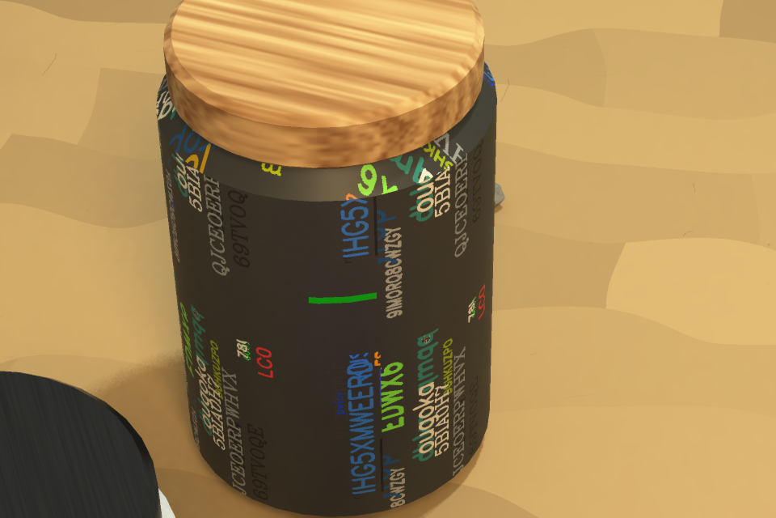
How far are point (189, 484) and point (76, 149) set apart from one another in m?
0.16

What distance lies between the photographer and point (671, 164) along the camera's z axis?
63.8cm

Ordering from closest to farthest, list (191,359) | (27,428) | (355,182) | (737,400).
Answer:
(27,428)
(355,182)
(191,359)
(737,400)

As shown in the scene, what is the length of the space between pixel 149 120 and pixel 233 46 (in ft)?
0.66

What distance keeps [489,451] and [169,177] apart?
12.4cm

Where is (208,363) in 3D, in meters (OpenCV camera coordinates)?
(-0.045, 0.026, 0.502)

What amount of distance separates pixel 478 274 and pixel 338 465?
6.0 centimetres

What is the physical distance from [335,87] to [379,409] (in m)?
0.09

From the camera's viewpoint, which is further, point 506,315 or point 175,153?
point 506,315

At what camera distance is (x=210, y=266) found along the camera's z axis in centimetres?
47.7

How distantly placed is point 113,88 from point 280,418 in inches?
8.35

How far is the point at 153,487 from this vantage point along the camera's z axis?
0.37 meters

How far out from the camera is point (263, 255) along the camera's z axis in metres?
0.46

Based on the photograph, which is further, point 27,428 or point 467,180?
point 467,180

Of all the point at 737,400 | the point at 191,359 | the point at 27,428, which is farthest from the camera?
the point at 737,400

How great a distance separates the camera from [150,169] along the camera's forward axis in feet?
2.10

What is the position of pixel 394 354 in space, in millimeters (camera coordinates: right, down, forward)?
(2, 23, 484)

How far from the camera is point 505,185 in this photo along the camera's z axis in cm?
63.1

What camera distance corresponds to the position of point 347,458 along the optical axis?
0.50 metres

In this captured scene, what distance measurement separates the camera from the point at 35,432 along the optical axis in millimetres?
383

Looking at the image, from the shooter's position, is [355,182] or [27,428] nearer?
[27,428]

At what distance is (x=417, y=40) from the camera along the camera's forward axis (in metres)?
0.46

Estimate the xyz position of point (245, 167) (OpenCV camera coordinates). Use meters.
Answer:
(-0.032, -0.021, 0.454)
